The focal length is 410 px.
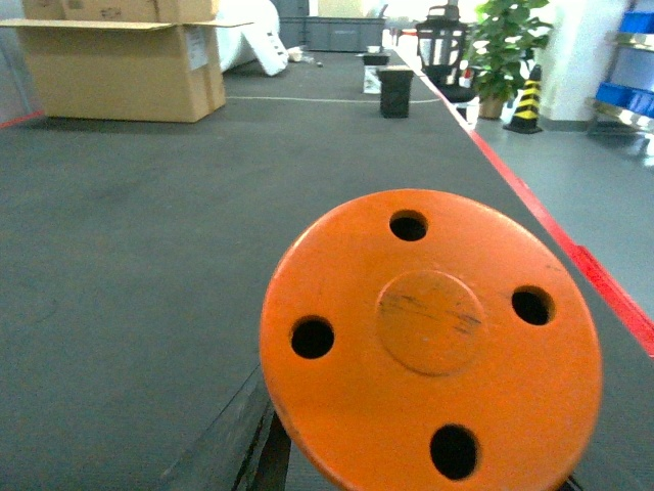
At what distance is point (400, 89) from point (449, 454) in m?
1.25

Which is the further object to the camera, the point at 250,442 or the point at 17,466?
the point at 17,466

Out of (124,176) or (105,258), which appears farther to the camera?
(124,176)

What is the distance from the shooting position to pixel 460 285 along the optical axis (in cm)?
7.6

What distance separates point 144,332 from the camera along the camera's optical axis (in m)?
0.43

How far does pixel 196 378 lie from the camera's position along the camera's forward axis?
0.38 metres

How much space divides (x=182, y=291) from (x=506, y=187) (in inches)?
25.14

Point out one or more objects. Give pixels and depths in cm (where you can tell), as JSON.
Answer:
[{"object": "yellow-black striped post", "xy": [527, 98]}, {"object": "green plant", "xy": [507, 45]}, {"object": "orange cap", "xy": [430, 344], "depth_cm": 7.5}]

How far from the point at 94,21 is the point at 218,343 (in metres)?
1.00

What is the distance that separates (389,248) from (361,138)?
3.358ft

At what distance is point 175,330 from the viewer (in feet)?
1.43

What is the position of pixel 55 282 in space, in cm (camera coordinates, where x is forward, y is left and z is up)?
(50.6, 34.6, -3.4)

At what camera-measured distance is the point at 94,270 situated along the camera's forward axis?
0.53 meters

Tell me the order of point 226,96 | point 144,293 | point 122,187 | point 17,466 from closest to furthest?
1. point 17,466
2. point 144,293
3. point 122,187
4. point 226,96

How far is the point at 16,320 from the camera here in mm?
447

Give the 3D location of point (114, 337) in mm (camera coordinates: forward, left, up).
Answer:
(427, 230, -86)

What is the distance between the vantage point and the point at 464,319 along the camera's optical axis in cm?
7.5

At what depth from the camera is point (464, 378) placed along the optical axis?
0.243ft
